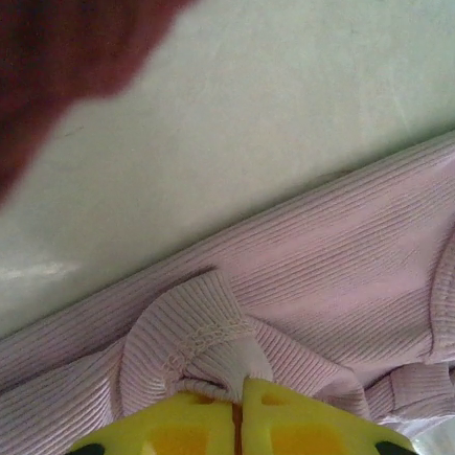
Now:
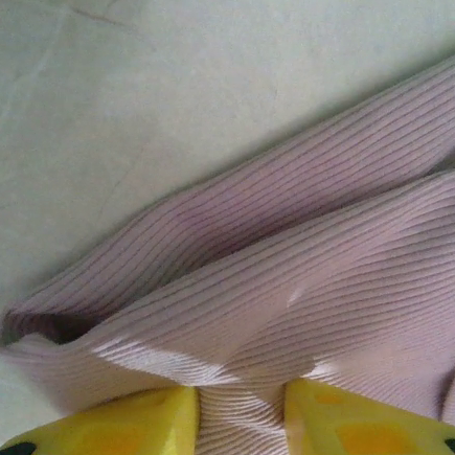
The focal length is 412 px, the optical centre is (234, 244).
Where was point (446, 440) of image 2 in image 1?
on the gripper
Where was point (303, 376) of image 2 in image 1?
moved
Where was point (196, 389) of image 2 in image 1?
moved
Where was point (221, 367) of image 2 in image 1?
moved
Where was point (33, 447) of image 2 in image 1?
on the gripper
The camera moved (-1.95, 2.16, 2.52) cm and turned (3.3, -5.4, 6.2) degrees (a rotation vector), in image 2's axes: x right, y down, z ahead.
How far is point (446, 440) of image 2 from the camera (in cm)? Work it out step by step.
Match in image 1: it moves with the camera, so can't triangulate
Depth ≈ 6.3 cm
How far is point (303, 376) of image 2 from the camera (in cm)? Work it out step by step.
Match in image 1: it moved, so can't triangulate
Depth ≈ 8.7 cm
